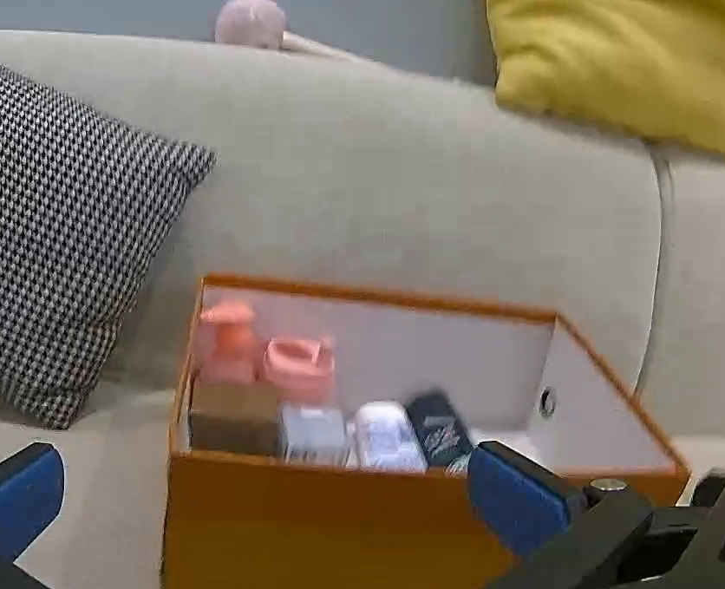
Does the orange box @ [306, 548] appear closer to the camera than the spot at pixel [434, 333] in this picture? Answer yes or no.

Yes.

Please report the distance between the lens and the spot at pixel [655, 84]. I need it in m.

0.577 m.

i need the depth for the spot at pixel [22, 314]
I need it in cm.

38.4 cm.

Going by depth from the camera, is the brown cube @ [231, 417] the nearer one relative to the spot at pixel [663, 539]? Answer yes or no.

No.

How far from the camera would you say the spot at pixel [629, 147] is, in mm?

591 mm.

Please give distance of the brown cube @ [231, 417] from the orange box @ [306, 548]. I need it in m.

0.114 m.

